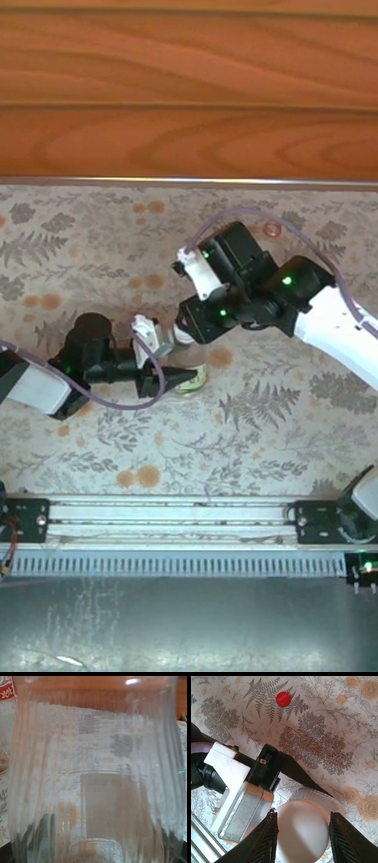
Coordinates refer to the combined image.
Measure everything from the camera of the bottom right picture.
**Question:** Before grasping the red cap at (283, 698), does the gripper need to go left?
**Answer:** Yes.

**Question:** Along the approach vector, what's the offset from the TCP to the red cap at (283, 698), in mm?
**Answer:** 279 mm.

